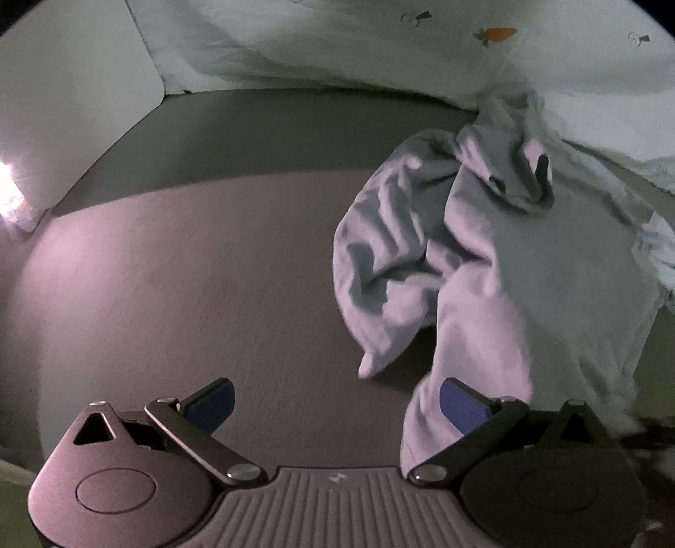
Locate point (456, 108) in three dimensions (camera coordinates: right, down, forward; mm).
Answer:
(211, -343, 446)

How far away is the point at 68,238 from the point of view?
32.2 cm

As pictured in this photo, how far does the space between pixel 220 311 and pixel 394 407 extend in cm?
16.3

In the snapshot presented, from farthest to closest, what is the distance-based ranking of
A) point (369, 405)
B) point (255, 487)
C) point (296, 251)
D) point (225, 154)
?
point (225, 154), point (296, 251), point (369, 405), point (255, 487)

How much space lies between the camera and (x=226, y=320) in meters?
0.256

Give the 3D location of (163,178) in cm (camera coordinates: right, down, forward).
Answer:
(-23.9, -17.4, 36.4)

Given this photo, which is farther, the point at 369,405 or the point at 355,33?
the point at 355,33

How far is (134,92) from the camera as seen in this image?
0.417m

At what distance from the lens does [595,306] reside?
25.5 cm

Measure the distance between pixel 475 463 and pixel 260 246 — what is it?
272 millimetres

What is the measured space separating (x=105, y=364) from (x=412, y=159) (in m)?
0.397

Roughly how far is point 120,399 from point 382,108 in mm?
517

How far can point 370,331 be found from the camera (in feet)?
0.754

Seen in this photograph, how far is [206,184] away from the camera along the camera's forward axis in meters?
0.349

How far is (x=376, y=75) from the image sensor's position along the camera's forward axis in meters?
0.432

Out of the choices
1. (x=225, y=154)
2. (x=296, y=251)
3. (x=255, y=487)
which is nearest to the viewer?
(x=255, y=487)

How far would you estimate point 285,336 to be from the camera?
0.816 feet

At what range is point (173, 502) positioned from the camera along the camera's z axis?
0.154ft

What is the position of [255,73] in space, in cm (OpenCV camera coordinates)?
(-15.0, -42.6, 45.4)

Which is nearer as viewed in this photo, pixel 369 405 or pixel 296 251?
pixel 369 405

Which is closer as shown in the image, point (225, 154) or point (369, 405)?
point (369, 405)

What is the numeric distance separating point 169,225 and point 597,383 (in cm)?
47.7

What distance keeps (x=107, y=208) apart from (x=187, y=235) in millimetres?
179
